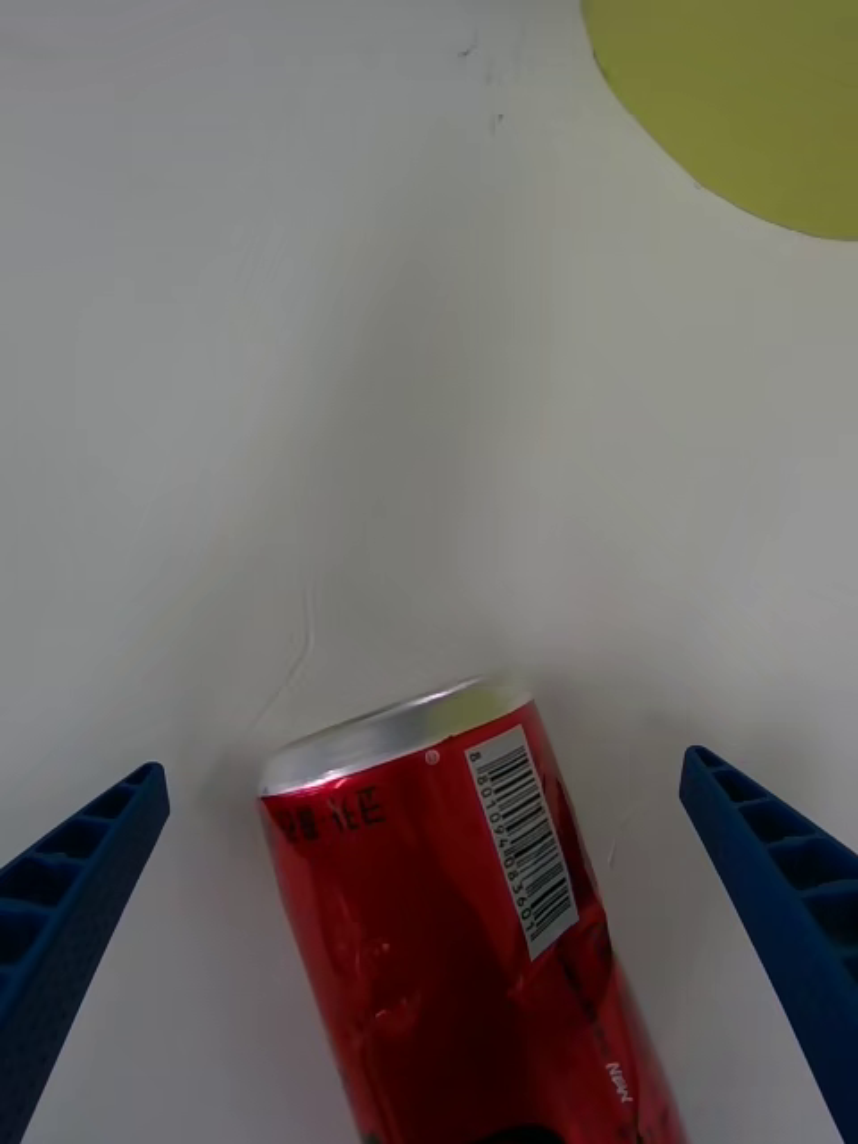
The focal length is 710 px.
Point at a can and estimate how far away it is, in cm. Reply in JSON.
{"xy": [442, 900], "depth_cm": 10.0}
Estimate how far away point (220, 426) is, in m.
0.161
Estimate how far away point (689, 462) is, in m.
0.170
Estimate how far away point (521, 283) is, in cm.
17.4
